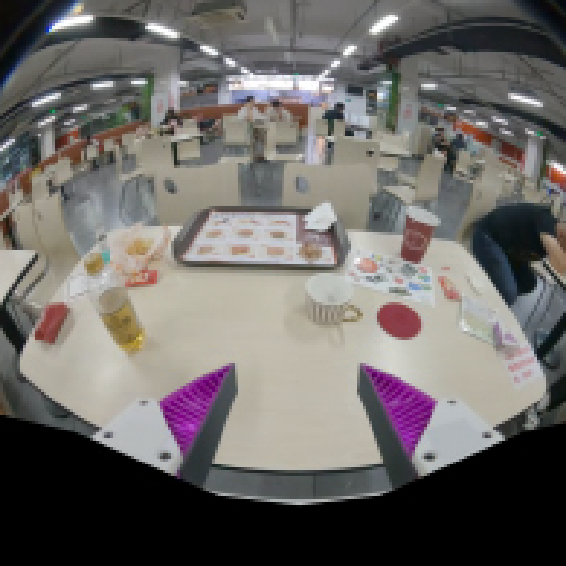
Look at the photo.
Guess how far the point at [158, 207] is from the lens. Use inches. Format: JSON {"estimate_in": 35.0}
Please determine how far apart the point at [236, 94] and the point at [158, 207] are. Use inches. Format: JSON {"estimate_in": 292.4}
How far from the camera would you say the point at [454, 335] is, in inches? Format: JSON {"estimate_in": 15.9}
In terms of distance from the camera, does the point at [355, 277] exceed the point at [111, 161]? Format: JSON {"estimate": false}
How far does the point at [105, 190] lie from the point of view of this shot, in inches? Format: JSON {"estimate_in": 140.1}
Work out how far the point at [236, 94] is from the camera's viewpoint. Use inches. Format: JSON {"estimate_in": 234.4}
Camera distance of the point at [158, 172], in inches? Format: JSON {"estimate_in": 32.6}
